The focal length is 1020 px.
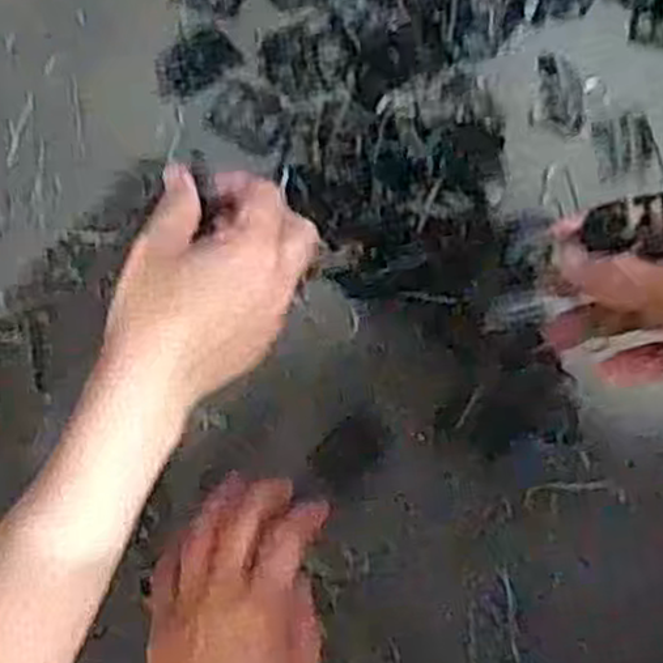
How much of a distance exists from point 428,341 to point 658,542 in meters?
0.14

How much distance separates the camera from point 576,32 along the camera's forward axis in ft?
1.72

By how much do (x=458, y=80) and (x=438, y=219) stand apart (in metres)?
0.07

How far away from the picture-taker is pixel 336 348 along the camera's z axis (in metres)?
0.52

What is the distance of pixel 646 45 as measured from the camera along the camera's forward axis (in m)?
0.53

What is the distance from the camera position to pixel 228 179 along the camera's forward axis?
471 millimetres

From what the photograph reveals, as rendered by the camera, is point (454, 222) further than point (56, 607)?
Yes

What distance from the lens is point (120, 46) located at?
20.59 inches

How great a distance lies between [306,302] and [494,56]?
0.508ft

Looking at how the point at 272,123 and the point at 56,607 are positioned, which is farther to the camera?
the point at 272,123

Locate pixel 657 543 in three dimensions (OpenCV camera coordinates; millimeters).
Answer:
(156, 102, 513)

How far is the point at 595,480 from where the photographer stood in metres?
0.52

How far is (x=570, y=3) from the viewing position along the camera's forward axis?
0.52 metres

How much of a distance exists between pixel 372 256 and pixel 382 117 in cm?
7.2

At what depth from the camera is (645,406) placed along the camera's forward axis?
0.50m

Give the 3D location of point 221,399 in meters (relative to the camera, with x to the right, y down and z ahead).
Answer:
(-0.056, 0.034, 0.514)

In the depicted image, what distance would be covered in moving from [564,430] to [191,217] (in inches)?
8.38

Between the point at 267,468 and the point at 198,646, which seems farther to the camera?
the point at 267,468

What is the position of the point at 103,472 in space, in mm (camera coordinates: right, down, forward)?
(-95, 59, 424)

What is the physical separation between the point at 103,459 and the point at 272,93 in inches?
8.29

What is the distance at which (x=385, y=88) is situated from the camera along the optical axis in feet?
1.71
